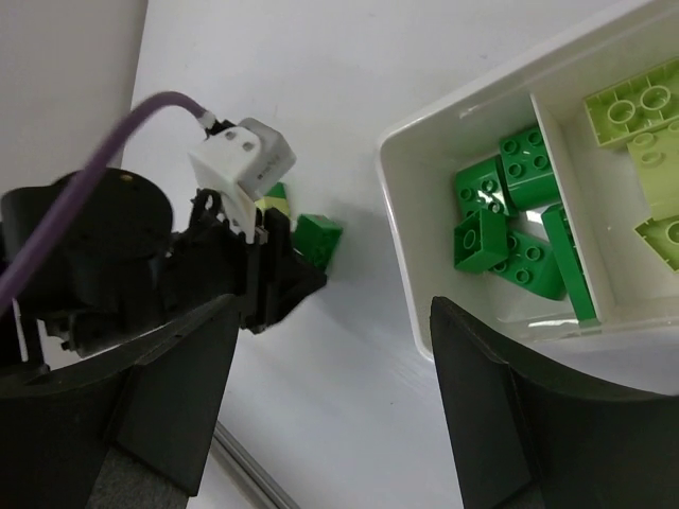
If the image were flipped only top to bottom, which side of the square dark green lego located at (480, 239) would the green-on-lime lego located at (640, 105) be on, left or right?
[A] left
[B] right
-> [B] right
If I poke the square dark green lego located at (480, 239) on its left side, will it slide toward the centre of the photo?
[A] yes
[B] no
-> [B] no
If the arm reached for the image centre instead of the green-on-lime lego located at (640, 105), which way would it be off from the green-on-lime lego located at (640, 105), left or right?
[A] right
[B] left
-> [B] left
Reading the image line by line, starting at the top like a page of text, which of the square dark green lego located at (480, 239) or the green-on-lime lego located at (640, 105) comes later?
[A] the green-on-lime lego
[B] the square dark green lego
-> [B] the square dark green lego
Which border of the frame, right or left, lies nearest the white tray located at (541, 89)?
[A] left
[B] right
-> [B] right
